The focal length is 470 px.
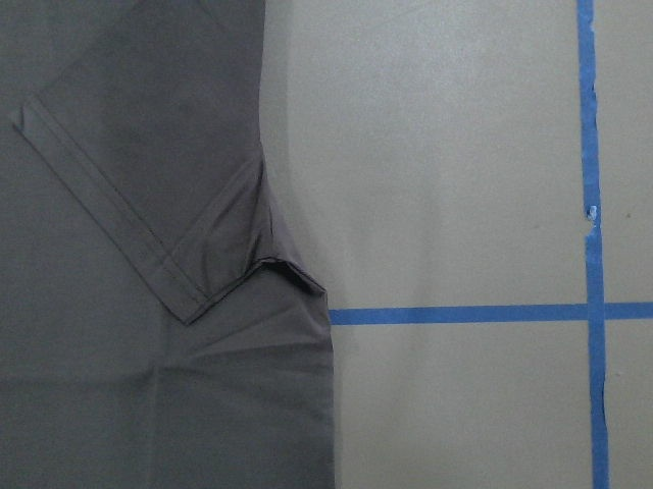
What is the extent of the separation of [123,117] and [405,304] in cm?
21.1

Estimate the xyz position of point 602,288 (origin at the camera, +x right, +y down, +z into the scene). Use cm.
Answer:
(16.5, 2.8, 28.3)

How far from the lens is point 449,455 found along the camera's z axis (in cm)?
28.4

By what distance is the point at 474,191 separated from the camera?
0.947 ft

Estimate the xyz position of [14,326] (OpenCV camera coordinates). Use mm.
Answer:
(-196, 52, 294)

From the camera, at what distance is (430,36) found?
293 mm

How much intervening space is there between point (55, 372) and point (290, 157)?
0.198 metres

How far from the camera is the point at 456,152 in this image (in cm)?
29.0

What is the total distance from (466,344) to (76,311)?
0.241m

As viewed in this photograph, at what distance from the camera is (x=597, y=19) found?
0.289 metres

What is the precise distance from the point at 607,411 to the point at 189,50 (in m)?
0.338

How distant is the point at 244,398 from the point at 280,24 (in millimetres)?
233

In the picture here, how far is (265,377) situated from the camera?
286 millimetres

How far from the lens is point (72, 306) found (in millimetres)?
293

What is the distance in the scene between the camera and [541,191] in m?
0.287

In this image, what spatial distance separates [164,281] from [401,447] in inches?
6.90

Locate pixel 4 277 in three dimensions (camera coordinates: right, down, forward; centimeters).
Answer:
(-20.3, 2.2, 29.5)

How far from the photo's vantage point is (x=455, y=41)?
293mm
